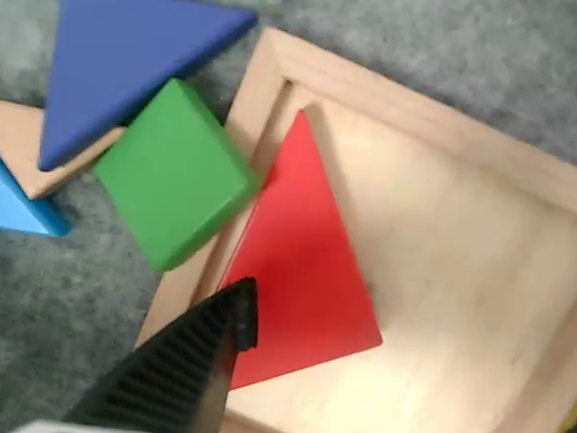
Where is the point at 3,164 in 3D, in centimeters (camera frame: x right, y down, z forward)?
(-8.3, -1.5, 13.1)

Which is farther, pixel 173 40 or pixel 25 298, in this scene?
pixel 25 298

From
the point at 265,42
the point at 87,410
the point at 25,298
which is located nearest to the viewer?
the point at 87,410

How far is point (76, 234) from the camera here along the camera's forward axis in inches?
5.52

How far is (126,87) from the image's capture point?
4.72 inches

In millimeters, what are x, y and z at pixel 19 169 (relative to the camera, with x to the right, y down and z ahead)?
(-77, -13, 128)

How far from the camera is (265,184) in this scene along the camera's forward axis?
126 mm

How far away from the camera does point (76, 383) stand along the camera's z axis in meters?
0.15

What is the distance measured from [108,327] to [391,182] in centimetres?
10.0

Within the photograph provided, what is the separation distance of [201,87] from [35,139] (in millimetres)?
49

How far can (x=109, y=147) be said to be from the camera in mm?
129

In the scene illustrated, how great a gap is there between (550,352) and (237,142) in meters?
0.11

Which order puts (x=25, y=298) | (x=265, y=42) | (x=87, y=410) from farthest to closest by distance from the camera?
(x=25, y=298), (x=265, y=42), (x=87, y=410)

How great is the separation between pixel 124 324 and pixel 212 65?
8.6cm

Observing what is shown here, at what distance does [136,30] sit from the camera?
11.9 cm

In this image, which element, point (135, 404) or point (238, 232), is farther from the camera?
point (238, 232)

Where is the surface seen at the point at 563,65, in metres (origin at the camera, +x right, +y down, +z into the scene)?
(0.075, -0.041, 0.123)

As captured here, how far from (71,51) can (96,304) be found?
0.249 ft

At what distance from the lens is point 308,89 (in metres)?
0.12

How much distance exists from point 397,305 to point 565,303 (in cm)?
4.8

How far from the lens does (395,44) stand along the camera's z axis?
125mm

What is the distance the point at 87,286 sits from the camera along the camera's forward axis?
0.14 meters
